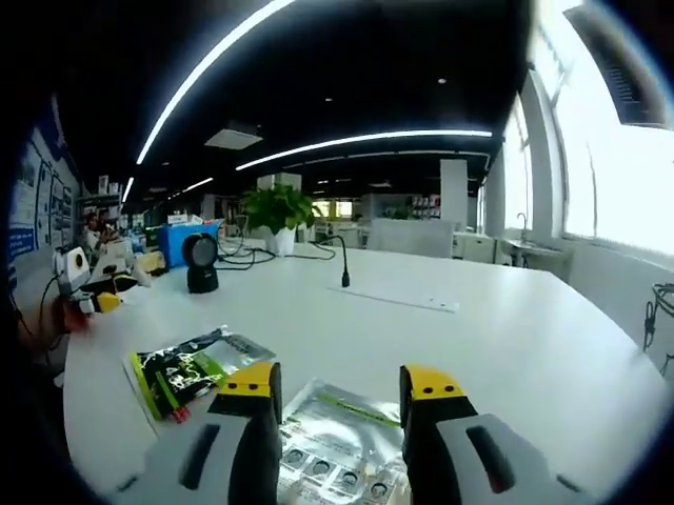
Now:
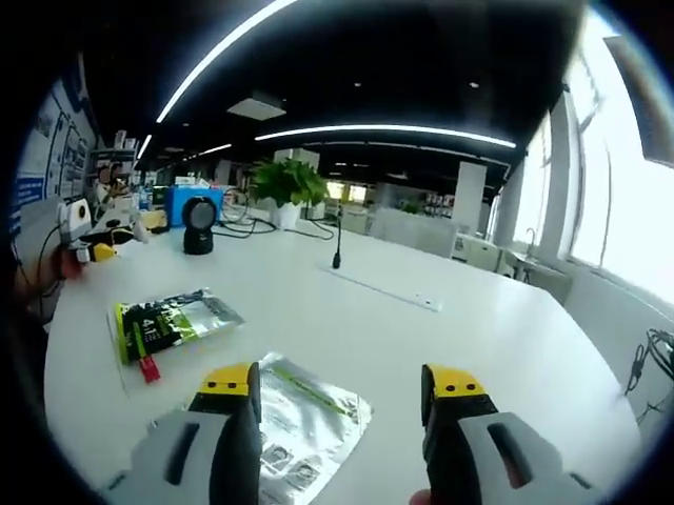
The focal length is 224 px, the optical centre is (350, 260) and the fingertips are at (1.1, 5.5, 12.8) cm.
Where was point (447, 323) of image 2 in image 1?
[464, 322]
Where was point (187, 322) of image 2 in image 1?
[215, 364]
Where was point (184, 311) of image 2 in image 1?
[208, 354]
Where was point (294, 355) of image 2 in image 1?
[335, 379]
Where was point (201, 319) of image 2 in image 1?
[229, 359]
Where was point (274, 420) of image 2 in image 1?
[334, 446]
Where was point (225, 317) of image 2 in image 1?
[254, 353]
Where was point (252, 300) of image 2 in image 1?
[271, 331]
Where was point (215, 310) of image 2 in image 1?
[240, 348]
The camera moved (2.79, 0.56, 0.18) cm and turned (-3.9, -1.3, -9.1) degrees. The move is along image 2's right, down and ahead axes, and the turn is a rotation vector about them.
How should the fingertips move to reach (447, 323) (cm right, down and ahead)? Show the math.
Match in image 1: (464, 322)
Lens distortion: too large to triangulate
Estimated depth ≈ 34.4 cm
Right of the camera ≈ 16.4 cm
Down from the camera ≈ 10.8 cm
From the fingertips = (right, down, depth) - fingertips = (16.4, 10.8, 34.4) - (1.1, 5.5, 12.8) = (15.3, 5.3, 21.6) cm
Would closing now pinch that exact spot? no
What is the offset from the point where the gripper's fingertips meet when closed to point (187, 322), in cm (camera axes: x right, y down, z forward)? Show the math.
Match in image 1: (215, 364)
Lens distortion: too large to triangulate
Estimated depth ≈ 19.5 cm
Right of the camera ≈ -18.2 cm
Down from the camera ≈ 7.0 cm
From the fingertips = (right, down, depth) - fingertips = (-18.2, 7.0, 19.5) - (1.1, 5.5, 12.8) = (-19.3, 1.5, 6.7) cm
Would closing now pinch that exact spot? no
